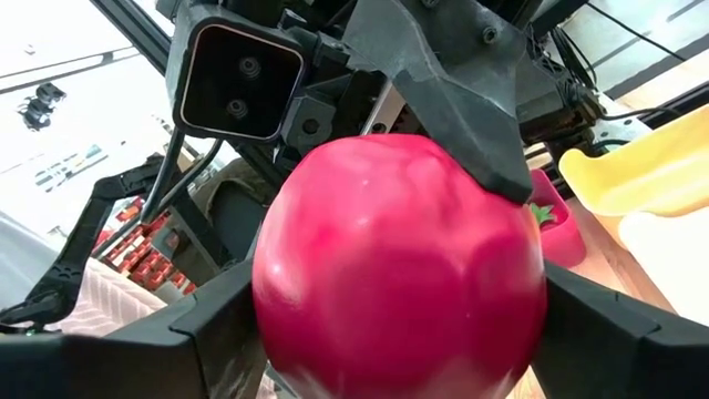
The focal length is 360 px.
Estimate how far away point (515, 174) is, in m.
0.076
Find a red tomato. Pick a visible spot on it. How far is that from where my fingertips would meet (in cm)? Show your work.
Where the fingertips would meet: at (393, 263), depth: about 10.9 cm
Red tomato: at (400, 288), depth: about 6.3 cm
Ahead = object depth - fingertip depth = 6.3 - 10.9 = -4.6 cm
Right of the fingertips: about -0.3 cm
Down from the fingertips: about -0.3 cm
Distance = sqrt(ahead^2 + right^2 + down^2) = sqrt((-4.6)^2 + (-0.3)^2 + (-0.3)^2) = 4.6 cm
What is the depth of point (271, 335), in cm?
7.1
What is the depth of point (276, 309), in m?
0.070
